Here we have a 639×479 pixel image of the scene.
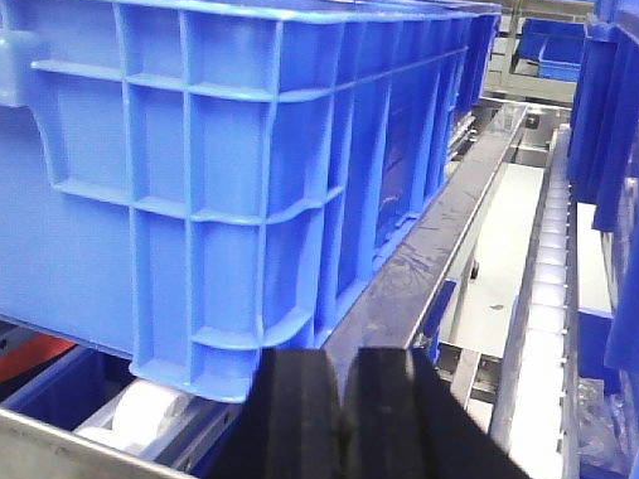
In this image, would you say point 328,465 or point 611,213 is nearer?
point 328,465

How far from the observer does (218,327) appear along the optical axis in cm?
27.1

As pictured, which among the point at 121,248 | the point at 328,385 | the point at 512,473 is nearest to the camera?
the point at 512,473

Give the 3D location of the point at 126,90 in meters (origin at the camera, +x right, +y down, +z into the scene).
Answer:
(-0.072, -0.056, 0.233)

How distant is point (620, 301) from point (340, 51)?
0.597 ft

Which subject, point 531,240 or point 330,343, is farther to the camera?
point 531,240

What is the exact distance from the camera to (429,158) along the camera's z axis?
53.6 centimetres

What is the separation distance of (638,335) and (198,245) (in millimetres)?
206

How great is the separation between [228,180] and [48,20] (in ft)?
0.29

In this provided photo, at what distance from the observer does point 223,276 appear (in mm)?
262

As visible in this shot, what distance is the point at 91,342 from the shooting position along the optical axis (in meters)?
0.31

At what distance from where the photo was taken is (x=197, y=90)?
223 millimetres

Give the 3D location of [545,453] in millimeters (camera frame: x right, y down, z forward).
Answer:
(107, 101, 293)

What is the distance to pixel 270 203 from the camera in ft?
0.81

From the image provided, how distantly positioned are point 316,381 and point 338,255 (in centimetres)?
21.9

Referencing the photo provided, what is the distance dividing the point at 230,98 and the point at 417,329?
0.17 metres

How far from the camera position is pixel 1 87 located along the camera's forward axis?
0.24 m

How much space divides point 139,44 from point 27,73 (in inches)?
1.91

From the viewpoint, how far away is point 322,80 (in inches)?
9.93

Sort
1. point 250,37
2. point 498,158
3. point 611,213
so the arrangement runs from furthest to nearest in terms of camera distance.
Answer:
point 498,158 > point 611,213 > point 250,37

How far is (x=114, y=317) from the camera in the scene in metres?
0.29

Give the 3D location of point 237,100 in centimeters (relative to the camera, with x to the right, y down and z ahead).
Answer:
(-3.0, -5.1, 22.6)

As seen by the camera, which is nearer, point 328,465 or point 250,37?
point 328,465
